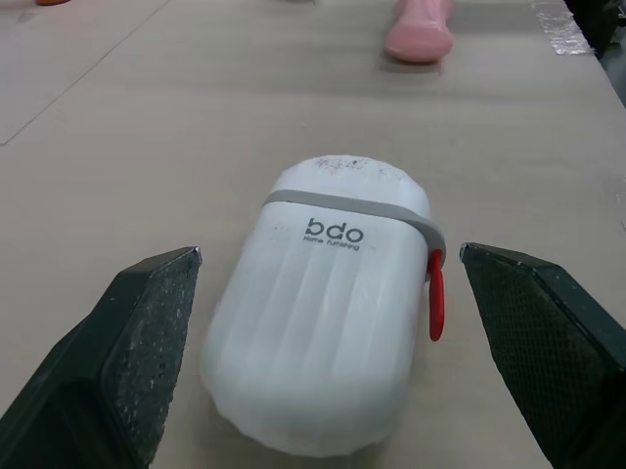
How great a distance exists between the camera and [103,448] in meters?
0.06

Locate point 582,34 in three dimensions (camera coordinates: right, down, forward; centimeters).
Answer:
(21.5, -16.0, 30.4)

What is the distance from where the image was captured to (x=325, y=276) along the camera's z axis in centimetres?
11.5

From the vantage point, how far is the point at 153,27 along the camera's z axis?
34.8 centimetres

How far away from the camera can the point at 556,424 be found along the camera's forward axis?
67 millimetres

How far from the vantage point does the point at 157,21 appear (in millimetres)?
357

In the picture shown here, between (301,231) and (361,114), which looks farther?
(361,114)

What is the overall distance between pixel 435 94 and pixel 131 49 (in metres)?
0.25

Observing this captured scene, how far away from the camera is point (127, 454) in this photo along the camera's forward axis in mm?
60

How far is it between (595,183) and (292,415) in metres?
0.20

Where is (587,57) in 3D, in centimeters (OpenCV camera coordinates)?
(20.2, -13.0, 28.0)

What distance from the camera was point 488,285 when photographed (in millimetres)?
90

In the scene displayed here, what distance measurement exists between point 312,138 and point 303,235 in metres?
0.12

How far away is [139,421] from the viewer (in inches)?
2.51

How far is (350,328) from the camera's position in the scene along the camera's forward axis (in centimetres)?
10.6

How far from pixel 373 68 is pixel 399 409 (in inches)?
9.64

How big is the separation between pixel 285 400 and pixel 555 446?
58 mm

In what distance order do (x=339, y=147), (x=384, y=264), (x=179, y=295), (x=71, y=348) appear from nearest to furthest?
1. (x=71, y=348)
2. (x=179, y=295)
3. (x=384, y=264)
4. (x=339, y=147)

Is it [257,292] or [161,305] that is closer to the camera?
[161,305]

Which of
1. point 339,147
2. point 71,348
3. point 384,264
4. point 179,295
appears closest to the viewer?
point 71,348

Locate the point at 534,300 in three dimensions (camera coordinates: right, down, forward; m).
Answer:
(0.041, 0.013, 0.071)

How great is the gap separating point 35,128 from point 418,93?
0.843 ft

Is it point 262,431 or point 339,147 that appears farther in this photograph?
point 339,147
